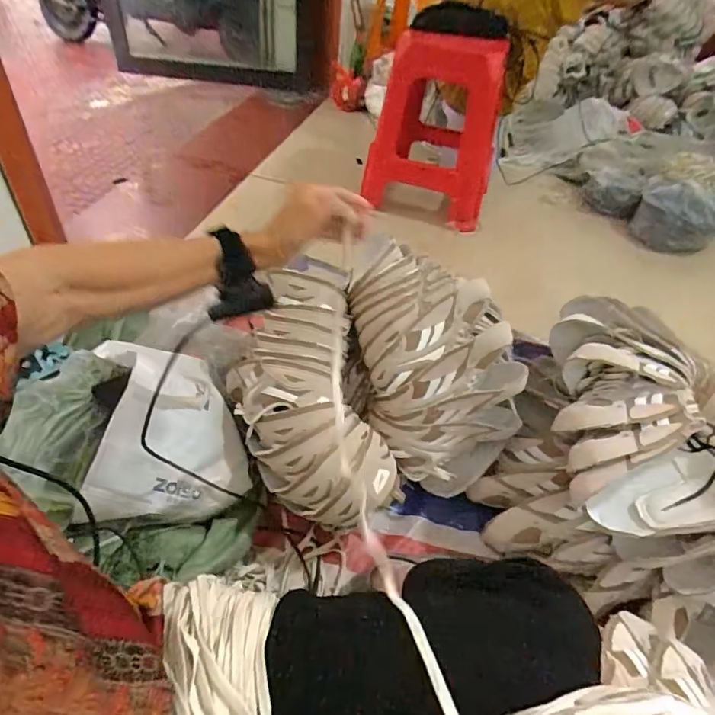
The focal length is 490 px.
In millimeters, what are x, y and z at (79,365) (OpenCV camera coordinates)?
(-411, 12, 720)

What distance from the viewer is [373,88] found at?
1990mm

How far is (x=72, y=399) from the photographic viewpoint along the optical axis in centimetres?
67.1

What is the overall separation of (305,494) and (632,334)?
60.0 cm

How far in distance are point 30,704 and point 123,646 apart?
9.6 cm

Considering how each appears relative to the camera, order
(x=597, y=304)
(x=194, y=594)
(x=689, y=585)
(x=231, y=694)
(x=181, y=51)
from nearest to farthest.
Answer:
(x=231, y=694) < (x=194, y=594) < (x=689, y=585) < (x=597, y=304) < (x=181, y=51)

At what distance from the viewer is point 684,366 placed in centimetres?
79.7

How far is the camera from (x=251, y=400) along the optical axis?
744mm

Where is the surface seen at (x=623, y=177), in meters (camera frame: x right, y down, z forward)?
(0.907, -0.616, 1.662)

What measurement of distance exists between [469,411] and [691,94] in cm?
222.3

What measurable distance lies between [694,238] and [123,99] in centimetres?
220.8

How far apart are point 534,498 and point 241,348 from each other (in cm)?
56.3

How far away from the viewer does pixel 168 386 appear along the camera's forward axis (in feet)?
2.261

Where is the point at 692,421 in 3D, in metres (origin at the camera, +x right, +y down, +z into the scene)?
(0.468, 0.089, 0.680)

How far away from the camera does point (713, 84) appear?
2046 millimetres

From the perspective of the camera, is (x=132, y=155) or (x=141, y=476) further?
(x=132, y=155)

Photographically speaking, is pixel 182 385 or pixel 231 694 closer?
pixel 231 694

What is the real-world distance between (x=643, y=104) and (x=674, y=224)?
111.7 centimetres

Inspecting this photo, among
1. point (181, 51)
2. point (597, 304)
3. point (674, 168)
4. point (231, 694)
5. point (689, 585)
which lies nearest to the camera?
point (231, 694)

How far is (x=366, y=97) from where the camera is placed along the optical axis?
1956 mm

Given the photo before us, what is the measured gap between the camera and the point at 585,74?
2242 mm

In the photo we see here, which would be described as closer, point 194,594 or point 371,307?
point 194,594

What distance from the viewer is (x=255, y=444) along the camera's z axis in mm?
751
